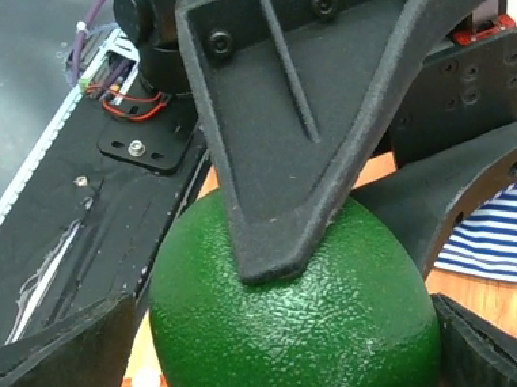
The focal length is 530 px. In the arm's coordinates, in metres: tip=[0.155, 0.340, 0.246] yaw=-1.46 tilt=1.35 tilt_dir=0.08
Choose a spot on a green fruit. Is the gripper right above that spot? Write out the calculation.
Green fruit: at (301, 376)
Spot straight below the gripper: (277, 307)
Error right in the picture ≈ 0.002 m
Error up in the picture ≈ -0.028 m
Picture right, in the arm's axes = (cos(yaw), sin(yaw)) = (cos(-1.46), sin(-1.46)) = (0.111, -0.994)
Picture up, in the arm's axes = (-sin(yaw), cos(yaw)) = (0.994, 0.111)
Move = error right · picture right + error up · picture up = 0.002 · (0.111, -0.994) + (-0.028) · (0.994, 0.111) = (-0.028, -0.005) m
Goal = tip + move = (0.155, 0.340) + (-0.028, -0.005) = (0.127, 0.335) m
Length of the move = √((-0.028)² + (-0.005)²) = 0.028 m
Lined up (within 0.02 m)? 0.028 ≥ 0.02, so no
